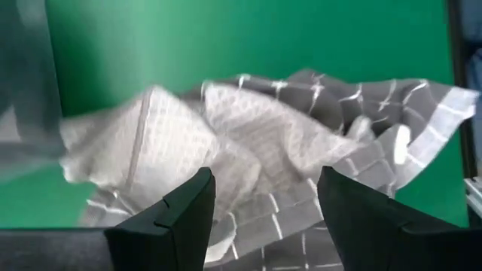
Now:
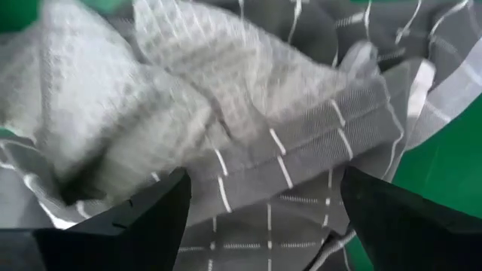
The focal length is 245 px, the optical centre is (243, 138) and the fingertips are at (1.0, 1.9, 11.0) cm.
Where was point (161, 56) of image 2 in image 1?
[222, 127]
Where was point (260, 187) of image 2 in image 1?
[302, 220]
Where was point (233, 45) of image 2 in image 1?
[274, 120]
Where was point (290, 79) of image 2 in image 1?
[314, 143]
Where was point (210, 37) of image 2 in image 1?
[258, 114]
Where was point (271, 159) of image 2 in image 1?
[309, 200]
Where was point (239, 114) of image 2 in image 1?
[277, 167]
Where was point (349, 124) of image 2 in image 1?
[361, 173]
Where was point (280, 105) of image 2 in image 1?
[310, 161]
